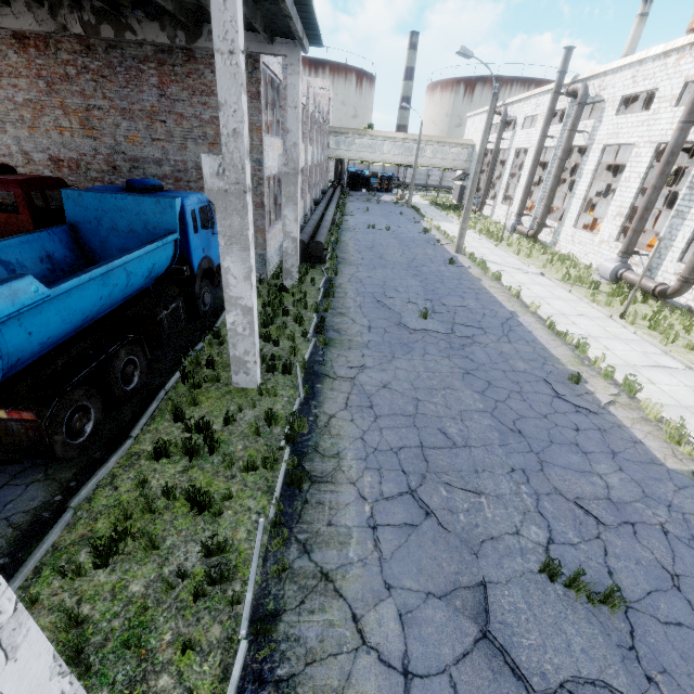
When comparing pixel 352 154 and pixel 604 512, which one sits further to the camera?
pixel 352 154

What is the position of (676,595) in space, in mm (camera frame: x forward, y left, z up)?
(4902, -4650, -3516)

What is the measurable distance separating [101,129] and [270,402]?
1234 cm

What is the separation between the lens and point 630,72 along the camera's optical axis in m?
20.4

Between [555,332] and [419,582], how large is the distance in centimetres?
1099

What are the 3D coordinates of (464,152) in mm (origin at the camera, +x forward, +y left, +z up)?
(49250, -16699, 27626)

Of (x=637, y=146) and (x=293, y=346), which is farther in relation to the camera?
(x=637, y=146)

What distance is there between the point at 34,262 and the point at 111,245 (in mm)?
1726

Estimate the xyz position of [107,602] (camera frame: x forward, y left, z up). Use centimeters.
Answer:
(429, 296, -316)

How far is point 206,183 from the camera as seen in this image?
6176mm

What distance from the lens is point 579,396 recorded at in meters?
9.13

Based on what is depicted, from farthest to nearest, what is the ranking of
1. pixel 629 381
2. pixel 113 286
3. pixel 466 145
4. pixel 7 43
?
pixel 466 145 > pixel 7 43 > pixel 629 381 > pixel 113 286

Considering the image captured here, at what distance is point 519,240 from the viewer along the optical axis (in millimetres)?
27328

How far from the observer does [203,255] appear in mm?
10531

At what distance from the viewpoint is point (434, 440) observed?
23.8 ft

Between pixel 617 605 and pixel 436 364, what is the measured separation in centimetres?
621

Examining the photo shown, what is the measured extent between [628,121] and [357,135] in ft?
106

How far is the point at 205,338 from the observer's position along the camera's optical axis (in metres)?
9.92

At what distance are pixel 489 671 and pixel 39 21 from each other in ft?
60.8

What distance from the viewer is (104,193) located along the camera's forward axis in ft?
28.3

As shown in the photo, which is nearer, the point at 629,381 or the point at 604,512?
the point at 604,512

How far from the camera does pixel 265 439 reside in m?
6.89

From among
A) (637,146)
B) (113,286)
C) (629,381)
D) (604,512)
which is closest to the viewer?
(604,512)
